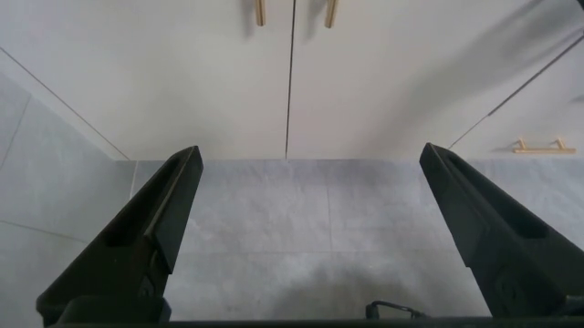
Depth-wise, the surface at (268, 152) or the surface at (499, 74): which comes first? Answer in a sentence.
In this photo, of the surface at (268, 152) and the surface at (499, 74), the one closer to the camera is the surface at (499, 74).
Depth-wise, the surface at (274, 155) or the surface at (191, 89): which comes first? Answer in a sentence.
In this photo, of the surface at (274, 155) and the surface at (191, 89), the one closer to the camera is the surface at (191, 89).
Depth-wise, the surface at (389, 148) or the surface at (411, 173): which comes first? Answer in a sentence.
In this photo, of the surface at (389, 148) and the surface at (411, 173), the one closer to the camera is the surface at (389, 148).
Depth reading at the surface at (417, 214)? Roughly is fine. Tell me briefly.
The depth of the surface at (417, 214) is 85 centimetres.
